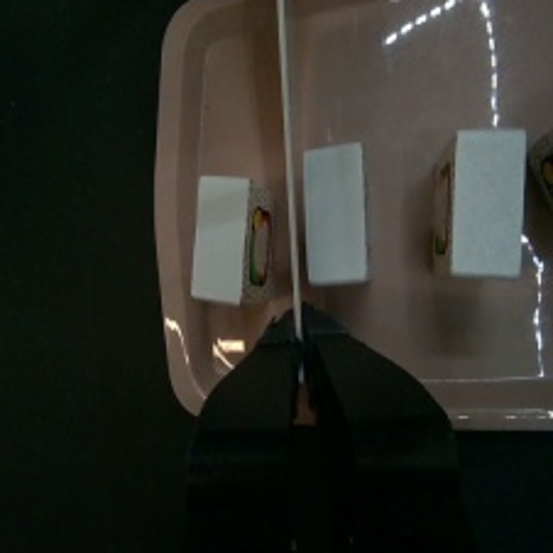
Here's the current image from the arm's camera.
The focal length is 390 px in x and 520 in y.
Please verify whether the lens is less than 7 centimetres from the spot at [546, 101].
No
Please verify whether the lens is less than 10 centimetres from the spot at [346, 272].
No
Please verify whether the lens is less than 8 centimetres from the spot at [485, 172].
No
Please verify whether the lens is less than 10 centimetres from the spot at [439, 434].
Yes
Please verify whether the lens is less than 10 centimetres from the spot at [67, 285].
No
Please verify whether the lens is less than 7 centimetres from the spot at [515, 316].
No
